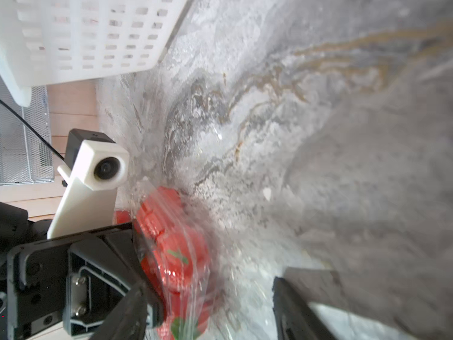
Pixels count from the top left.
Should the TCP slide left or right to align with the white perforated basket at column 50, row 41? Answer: left
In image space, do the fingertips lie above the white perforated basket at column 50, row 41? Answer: no
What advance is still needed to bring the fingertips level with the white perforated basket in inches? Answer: 3.0
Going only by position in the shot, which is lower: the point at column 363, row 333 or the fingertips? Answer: the point at column 363, row 333
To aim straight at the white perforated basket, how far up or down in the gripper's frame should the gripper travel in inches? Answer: up 4.0
